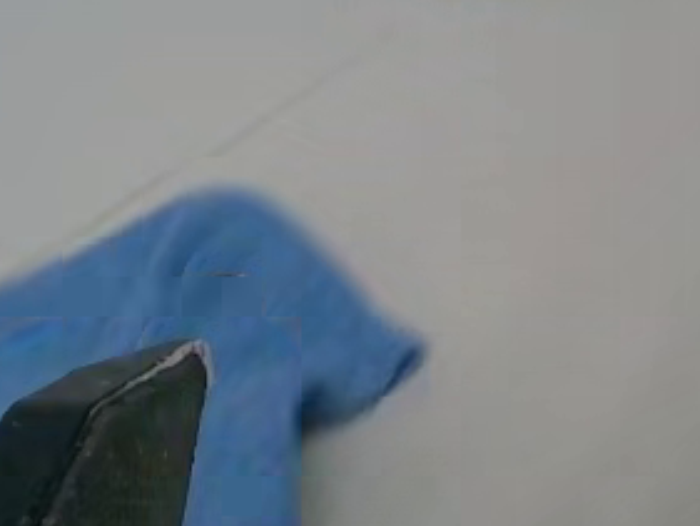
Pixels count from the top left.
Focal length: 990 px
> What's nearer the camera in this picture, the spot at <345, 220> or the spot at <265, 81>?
the spot at <345, 220>
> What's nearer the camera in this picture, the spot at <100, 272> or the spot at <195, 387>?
the spot at <195, 387>
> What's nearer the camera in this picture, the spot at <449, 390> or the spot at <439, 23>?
the spot at <449, 390>
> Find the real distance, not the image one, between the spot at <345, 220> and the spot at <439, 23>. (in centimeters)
8.7 centimetres
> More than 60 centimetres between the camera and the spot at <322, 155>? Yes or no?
no
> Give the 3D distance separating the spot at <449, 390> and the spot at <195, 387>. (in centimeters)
11.0 centimetres
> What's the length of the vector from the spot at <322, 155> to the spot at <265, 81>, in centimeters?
4.1 centimetres
